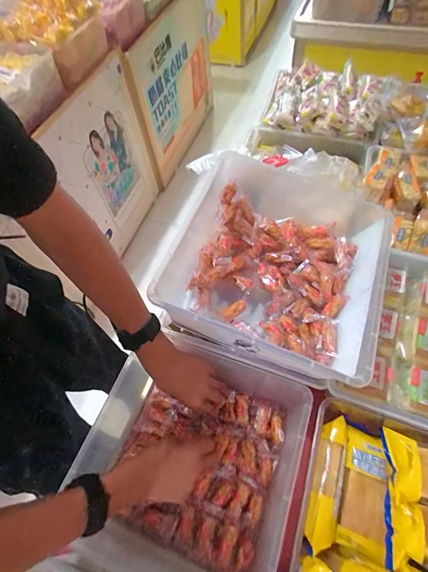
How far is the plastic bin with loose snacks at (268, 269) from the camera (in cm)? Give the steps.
Edges: (147, 289), (372, 374)
Real span ≈ 39.3 cm
Span in the image = √((372 − 147)² + (374 − 289)²) = 241 px
Focal length ≈ 300 px
Distance = focal length × real span / span in the image = 300 × 39.3 / 241 = 48.9 cm
